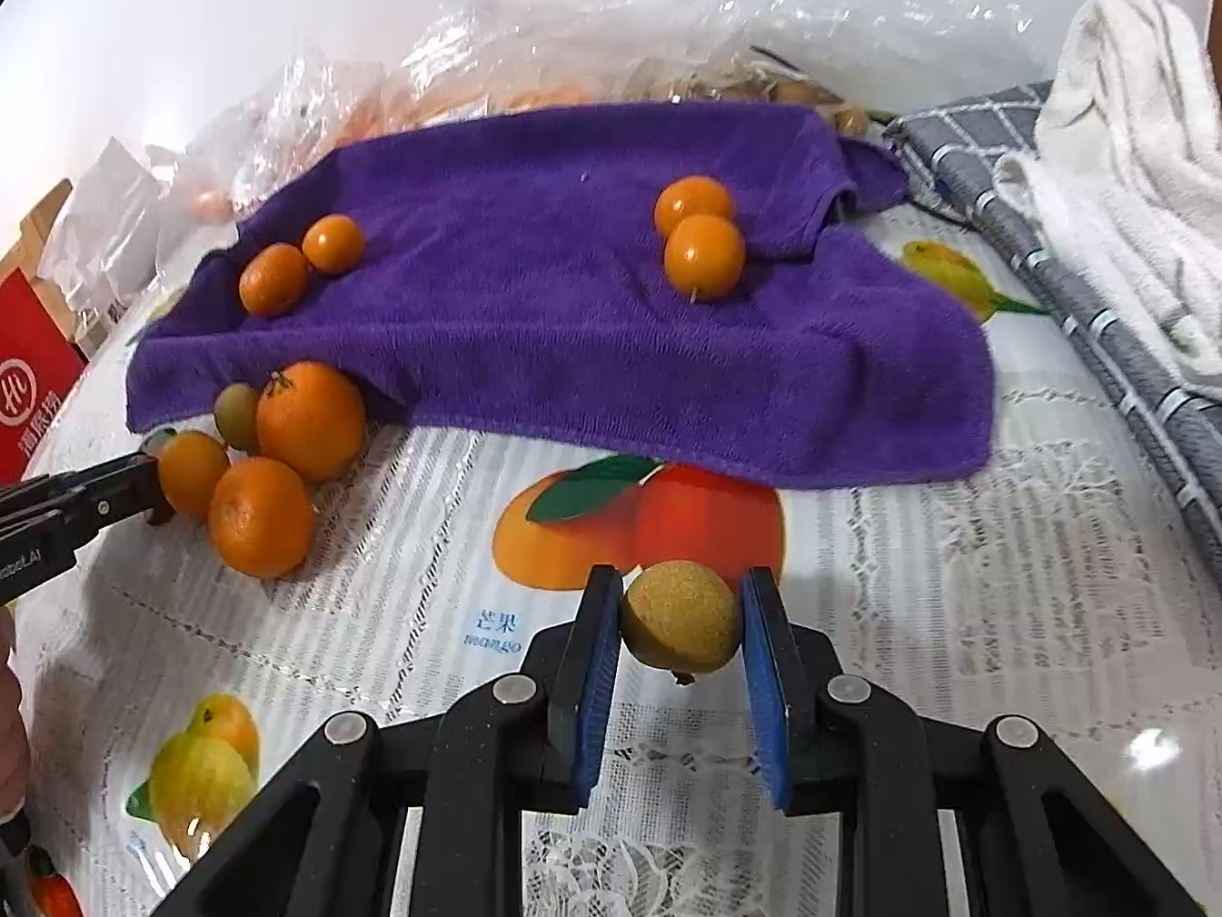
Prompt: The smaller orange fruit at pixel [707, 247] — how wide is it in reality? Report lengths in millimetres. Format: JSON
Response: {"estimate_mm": 29}

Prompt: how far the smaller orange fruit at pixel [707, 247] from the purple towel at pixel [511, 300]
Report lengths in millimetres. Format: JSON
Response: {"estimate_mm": 84}

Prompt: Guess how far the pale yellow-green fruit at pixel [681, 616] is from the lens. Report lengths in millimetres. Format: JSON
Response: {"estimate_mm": 102}

